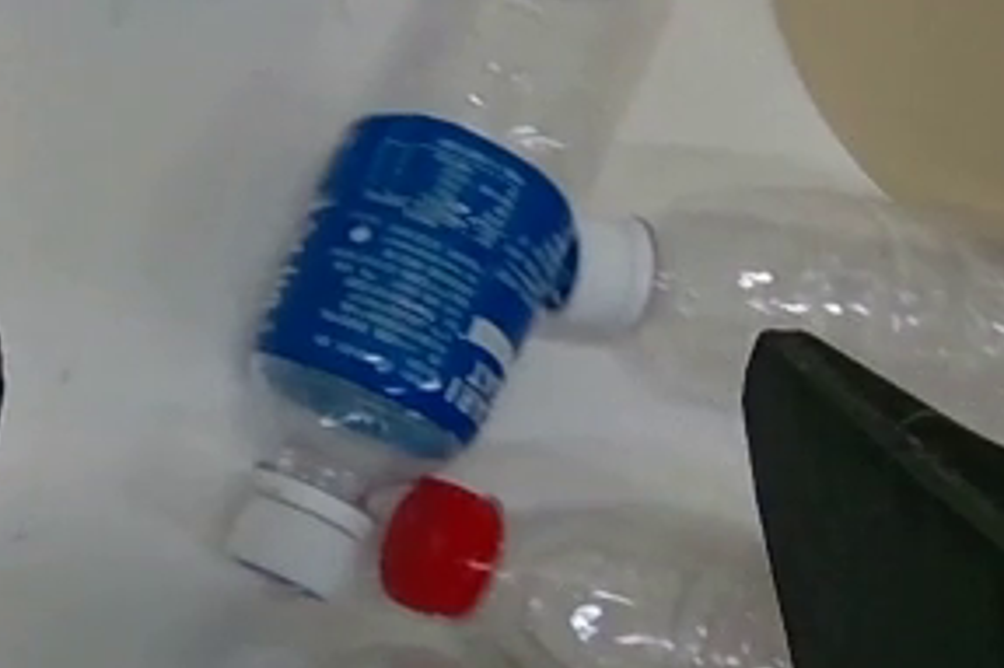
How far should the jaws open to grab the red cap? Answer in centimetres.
2.8 centimetres
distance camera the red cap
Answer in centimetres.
33.1 centimetres
